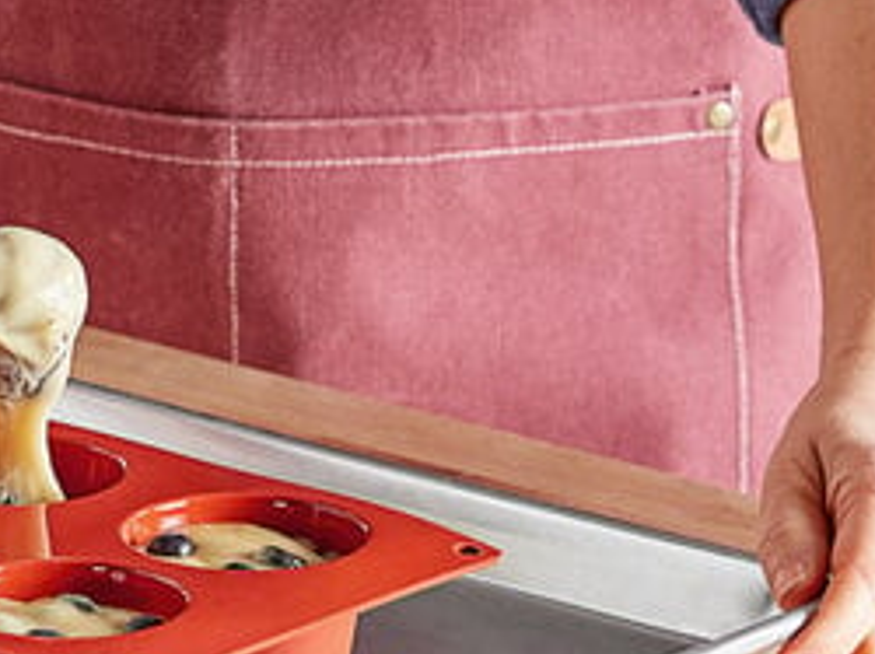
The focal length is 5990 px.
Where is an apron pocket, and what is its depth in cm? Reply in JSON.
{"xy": [516, 271], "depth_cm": 219.3}
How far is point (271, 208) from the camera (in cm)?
217.2
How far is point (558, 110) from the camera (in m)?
2.188
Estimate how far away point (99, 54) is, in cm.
218.7
